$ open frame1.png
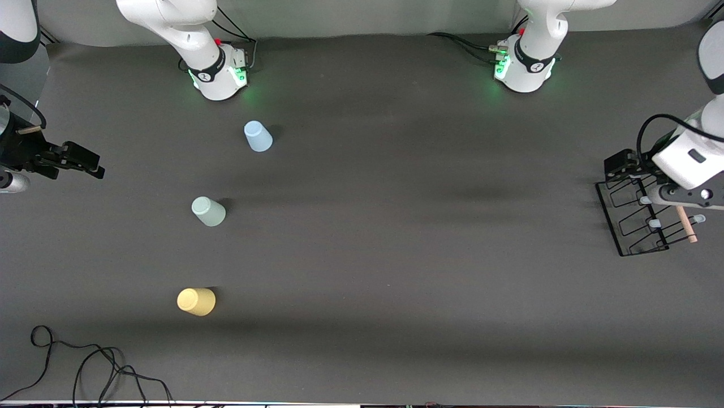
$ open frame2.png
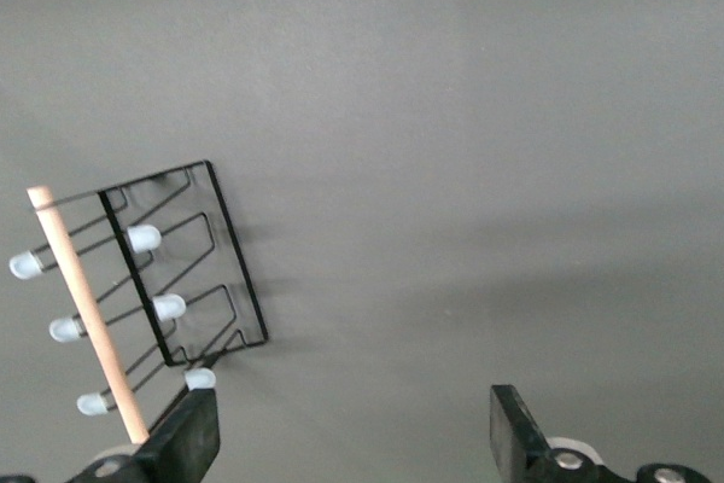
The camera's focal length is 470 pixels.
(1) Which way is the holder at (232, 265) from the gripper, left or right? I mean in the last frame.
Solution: left
